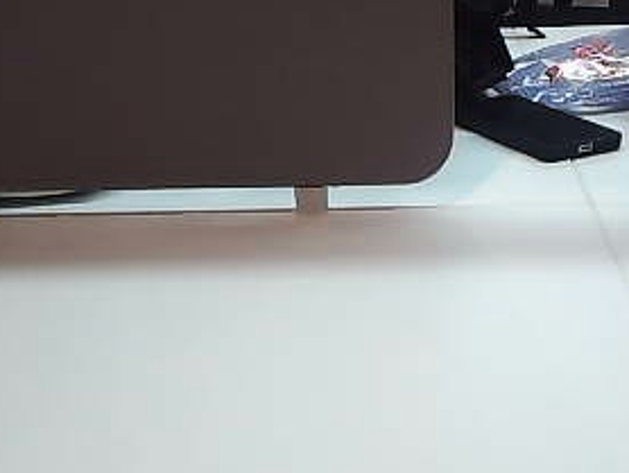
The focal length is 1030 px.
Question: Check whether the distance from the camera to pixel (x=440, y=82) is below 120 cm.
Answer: Yes

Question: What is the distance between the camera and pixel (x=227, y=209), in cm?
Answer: Looks like 76.1 cm.

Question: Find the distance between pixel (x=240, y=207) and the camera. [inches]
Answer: Somewhere near 30.1 in.

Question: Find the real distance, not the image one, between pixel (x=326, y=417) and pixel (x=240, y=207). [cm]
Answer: 31.5 cm

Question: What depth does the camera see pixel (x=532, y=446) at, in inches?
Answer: Close to 17.1 in.

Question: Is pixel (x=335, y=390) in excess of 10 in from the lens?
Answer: Yes

